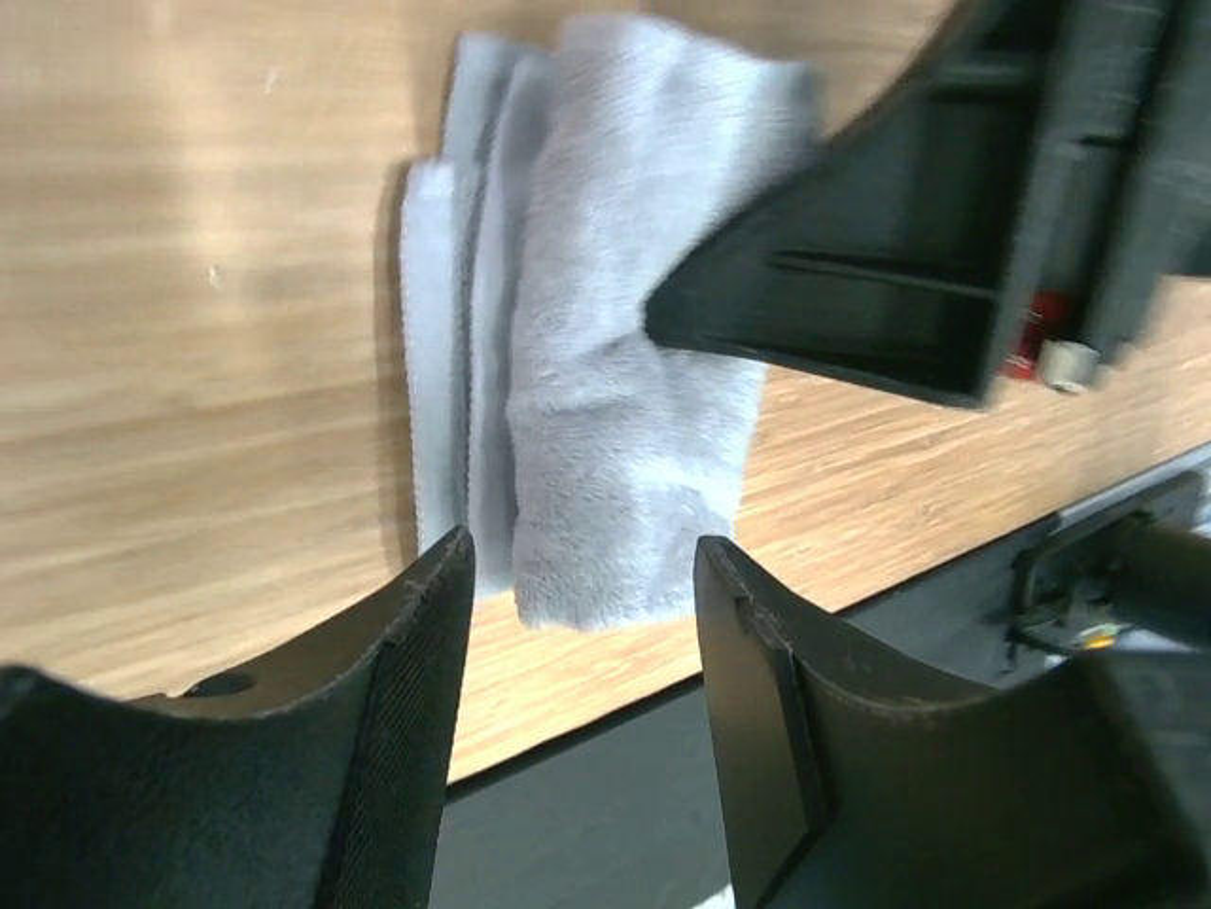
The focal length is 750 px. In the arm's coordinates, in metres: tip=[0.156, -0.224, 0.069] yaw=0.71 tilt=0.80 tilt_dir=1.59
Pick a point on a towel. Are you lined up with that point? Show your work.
Towel: at (595, 156)
Where the gripper would land if it went straight down: (474, 476)
Offset right in the image ≈ 0.016 m
Offset up in the image ≈ 0.076 m
Image right, in the arm's axes = (cos(yaw), sin(yaw)) = (cos(0.71), sin(0.71)) = (0.758, 0.652)
Image up, in the arm's axes = (-sin(yaw), cos(yaw)) = (-0.652, 0.758)
Move = offset right · image right + offset up · image up = 0.016 · (0.758, 0.652) + 0.076 · (-0.652, 0.758) = (-0.037, 0.068) m
Target = tip + move = (0.156, -0.224) + (-0.037, 0.068) = (0.119, -0.156) m
Length of the move = √((-0.037)² + 0.068²) = 0.077 m
Lined up (within 0.02 m)? 0.077 ≥ 0.02, so no
